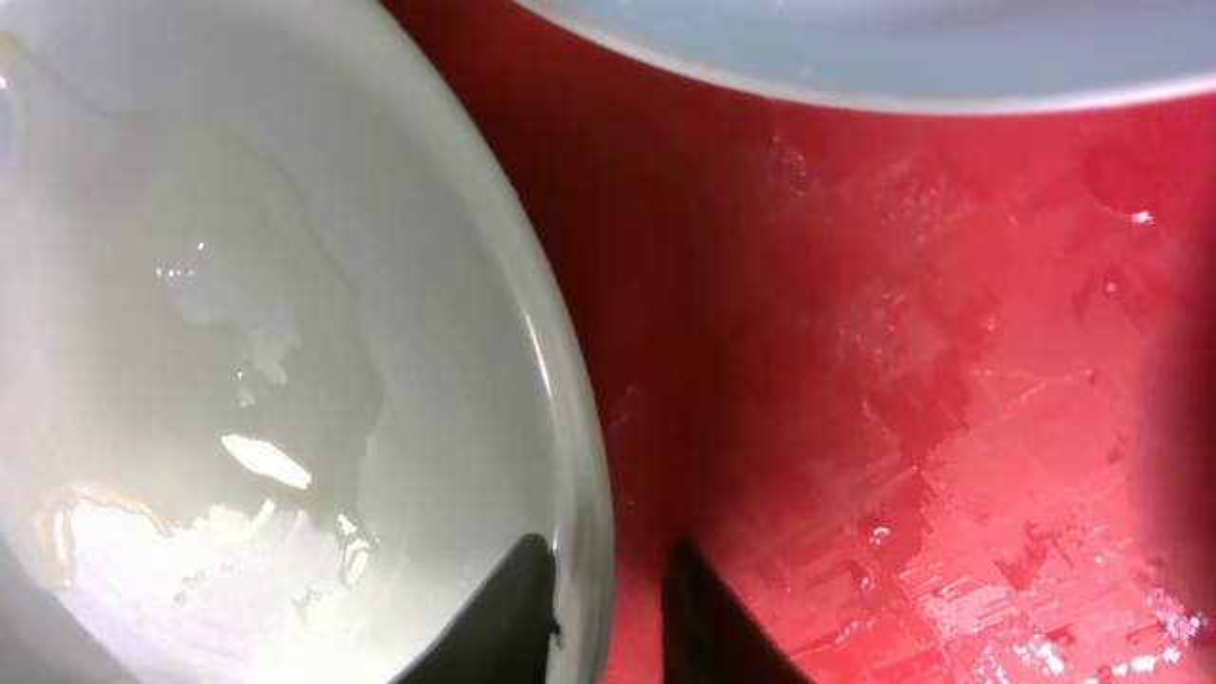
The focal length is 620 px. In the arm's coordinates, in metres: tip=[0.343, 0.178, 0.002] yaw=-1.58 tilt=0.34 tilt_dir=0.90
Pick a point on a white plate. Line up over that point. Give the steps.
White plate: pixel (238, 569)
Where the gripper would land: (606, 555)
Offset right in the image ≈ -0.076 m
Offset up in the image ≈ -0.017 m
Image right, in the arm's axes = (cos(yaw), sin(yaw)) = (cos(-1.58), sin(-1.58)) = (-0.009, -1.000)
Image up, in the arm's axes = (-sin(yaw), cos(yaw)) = (1.000, -0.009)
Move = offset right × image right + offset up × image up = -0.076 × (-0.009, -1.000) + (-0.017) × (1.000, -0.009) = (-0.016, 0.076) m
Target = tip + move = (0.343, 0.178) + (-0.016, 0.076) = (0.327, 0.254) m
Length of the move = √((-0.016)² + 0.076²) = 0.078 m
Lined up before the move (within 0.02 m)? 0.078 ≥ 0.02, so no
